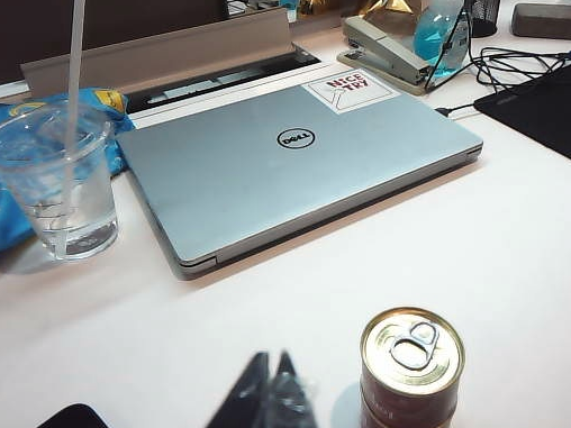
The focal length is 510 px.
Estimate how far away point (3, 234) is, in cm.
42.3
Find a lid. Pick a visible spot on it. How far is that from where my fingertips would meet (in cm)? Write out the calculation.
Where the fingertips would meet: at (272, 373), depth ≈ 9.5 cm
Lid: at (410, 347), depth ≈ 27.2 cm
Forward = object depth - fingertip depth = 27.2 - 9.5 = 17.7 cm
Right of the fingertips ≈ 5.6 cm
Down from the fingertips ≈ 5.7 cm
Distance = sqrt(forward^2 + right^2 + down^2) = sqrt(17.7^2 + 5.6^2 + 5.7^2) = 19.4 cm
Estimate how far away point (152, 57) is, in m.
0.70
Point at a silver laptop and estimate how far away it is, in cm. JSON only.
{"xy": [241, 175], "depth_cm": 48.3}
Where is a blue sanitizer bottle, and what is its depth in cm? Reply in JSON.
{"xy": [436, 24], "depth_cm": 65.9}
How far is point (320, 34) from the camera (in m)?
0.83
